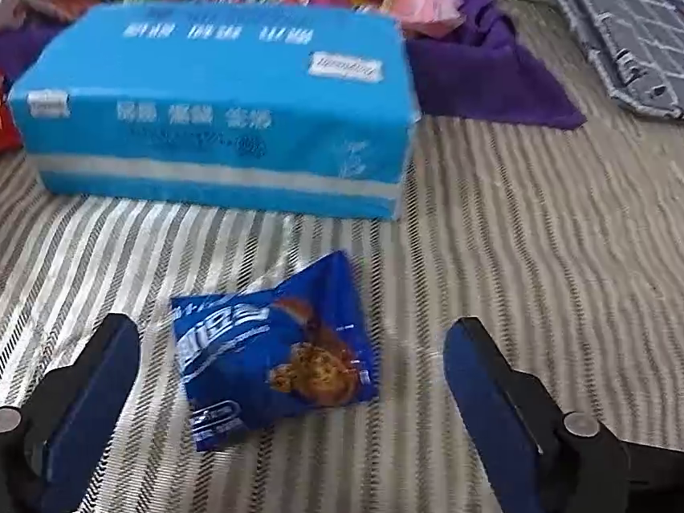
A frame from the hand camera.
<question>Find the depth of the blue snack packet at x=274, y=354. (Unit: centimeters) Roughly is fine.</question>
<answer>14</answer>
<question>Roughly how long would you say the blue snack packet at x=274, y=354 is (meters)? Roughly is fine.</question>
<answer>0.06</answer>
